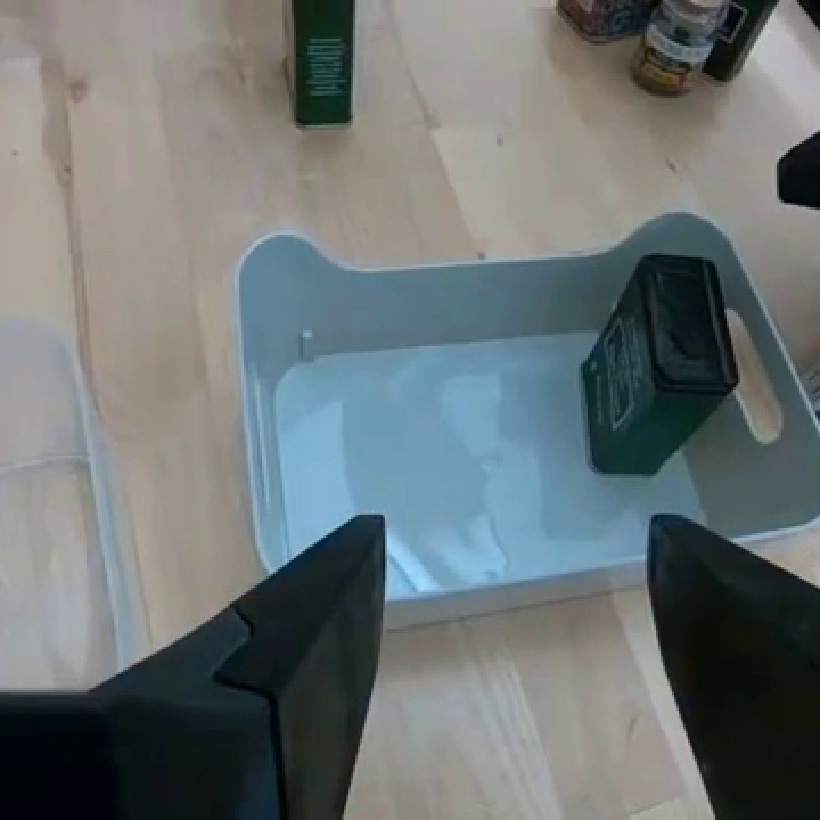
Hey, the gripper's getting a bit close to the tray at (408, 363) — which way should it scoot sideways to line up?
Left.
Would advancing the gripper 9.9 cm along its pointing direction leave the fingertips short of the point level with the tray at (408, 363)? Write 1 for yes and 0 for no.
1
